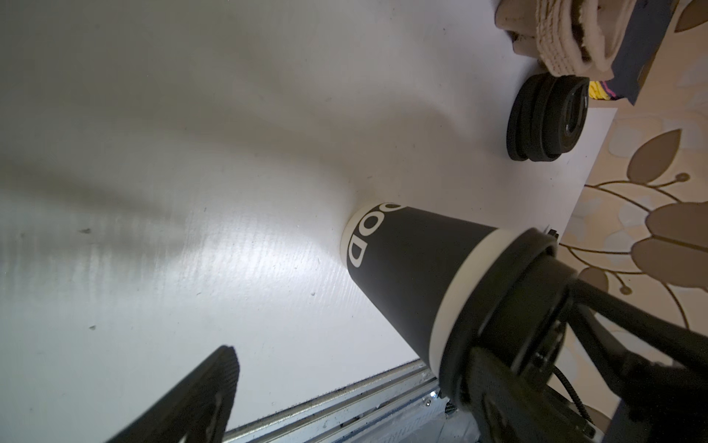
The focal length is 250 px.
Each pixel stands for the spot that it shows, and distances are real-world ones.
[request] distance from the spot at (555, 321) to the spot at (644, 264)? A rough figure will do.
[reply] 0.64 m
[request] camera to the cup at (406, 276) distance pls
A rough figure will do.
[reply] 0.13 m
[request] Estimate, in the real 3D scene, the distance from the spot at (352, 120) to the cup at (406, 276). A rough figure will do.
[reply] 0.10 m
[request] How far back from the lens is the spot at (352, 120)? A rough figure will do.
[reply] 0.16 m
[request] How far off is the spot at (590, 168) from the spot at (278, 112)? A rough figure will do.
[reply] 0.66 m
